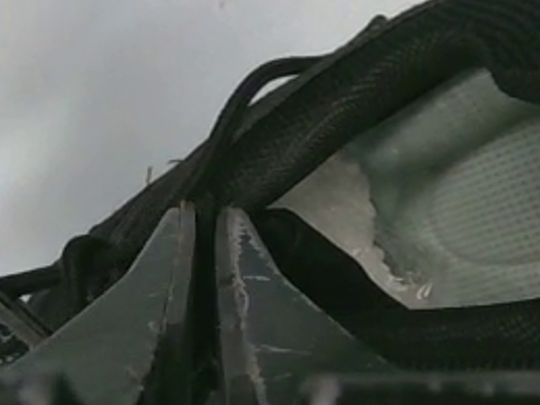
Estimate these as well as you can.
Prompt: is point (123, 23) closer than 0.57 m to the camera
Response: yep

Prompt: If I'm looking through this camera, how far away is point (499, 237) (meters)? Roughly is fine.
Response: 0.18 m.

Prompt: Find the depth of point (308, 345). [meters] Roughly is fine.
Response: Depth: 0.09 m.

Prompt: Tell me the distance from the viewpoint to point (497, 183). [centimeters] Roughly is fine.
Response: Close to 18 cm.

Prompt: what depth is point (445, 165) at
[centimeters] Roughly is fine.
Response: 19 cm from the camera.

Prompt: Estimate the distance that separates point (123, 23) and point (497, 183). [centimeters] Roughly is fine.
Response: Looks like 17 cm.

